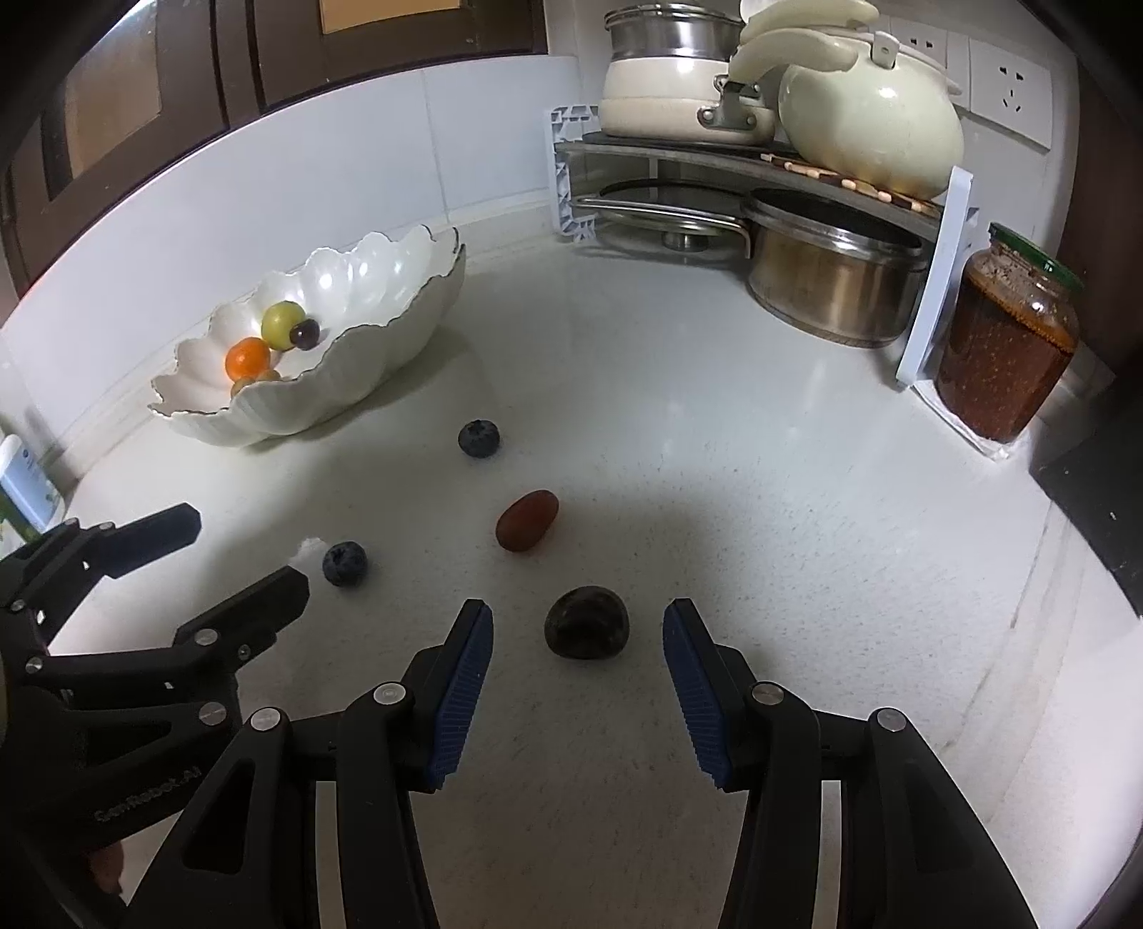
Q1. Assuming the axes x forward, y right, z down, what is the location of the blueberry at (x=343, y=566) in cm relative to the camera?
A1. 17.4, -10.5, 3.3

